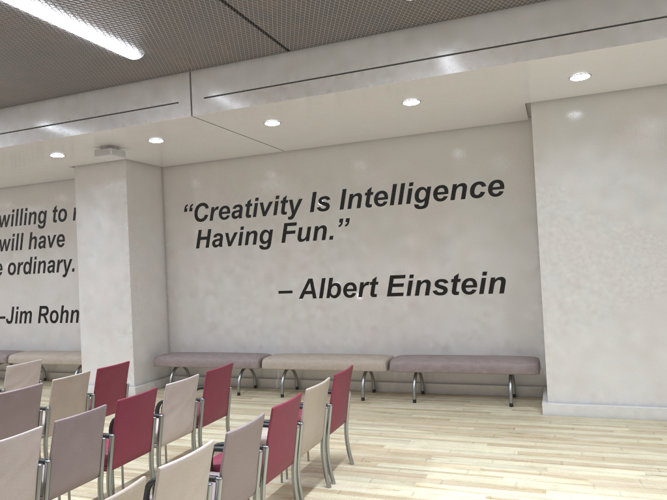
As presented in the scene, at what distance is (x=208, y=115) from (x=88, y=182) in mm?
3482

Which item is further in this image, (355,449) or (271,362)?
(271,362)

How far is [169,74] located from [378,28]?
2.48 meters

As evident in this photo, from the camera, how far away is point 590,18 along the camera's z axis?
4.92 meters

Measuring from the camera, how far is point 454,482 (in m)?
4.62

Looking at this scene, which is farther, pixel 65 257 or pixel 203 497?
pixel 65 257

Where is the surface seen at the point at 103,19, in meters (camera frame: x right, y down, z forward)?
(-1.98, -2.00, 4.99)

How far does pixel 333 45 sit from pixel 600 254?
3.62 m

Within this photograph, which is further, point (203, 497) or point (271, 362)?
point (271, 362)

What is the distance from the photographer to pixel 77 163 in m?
8.72

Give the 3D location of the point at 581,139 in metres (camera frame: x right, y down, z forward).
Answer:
(2.73, -1.22, 6.36)

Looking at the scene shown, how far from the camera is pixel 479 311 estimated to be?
757cm

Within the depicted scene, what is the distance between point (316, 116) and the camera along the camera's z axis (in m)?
6.63

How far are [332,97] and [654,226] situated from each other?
12.0 ft

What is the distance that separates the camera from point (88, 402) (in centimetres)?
555

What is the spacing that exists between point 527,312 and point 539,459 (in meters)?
2.63

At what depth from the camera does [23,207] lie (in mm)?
10521

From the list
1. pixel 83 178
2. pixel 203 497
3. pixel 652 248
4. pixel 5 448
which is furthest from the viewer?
pixel 83 178

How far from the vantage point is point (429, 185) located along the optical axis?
7821 mm

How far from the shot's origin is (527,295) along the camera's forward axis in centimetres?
735

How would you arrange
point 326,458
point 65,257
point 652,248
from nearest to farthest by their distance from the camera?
1. point 326,458
2. point 652,248
3. point 65,257

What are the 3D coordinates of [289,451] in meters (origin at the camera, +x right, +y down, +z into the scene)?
(-0.30, 1.39, 4.00)

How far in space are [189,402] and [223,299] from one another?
4.09m
